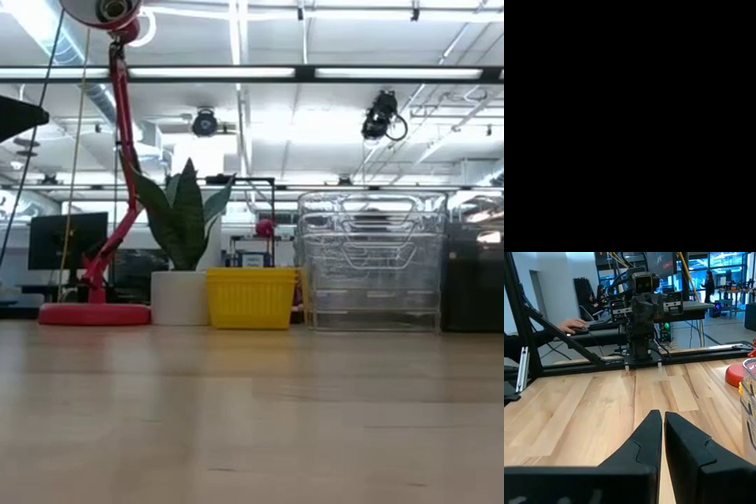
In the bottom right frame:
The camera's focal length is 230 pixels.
What's the spatial distance between the spot at pixel 675,418 and the spot at pixel 605,430, in millimeters? Approximately 358 millimeters.
How far away from the viewer does the spot at pixel 589,435 sit, in millimeters? Approximately 425 millimeters.
Need to know how much deeper the spot at pixel 706,355 is than the spot at pixel 675,418. [millimeters] Approximately 661 millimeters.
What's the distance from my viewpoint to the spot at pixel 634,451, in millimeters? Approximately 66 millimeters.
Let me know whether the spot at pixel 605,430 is farther from the camera than 300 millimeters. Yes.
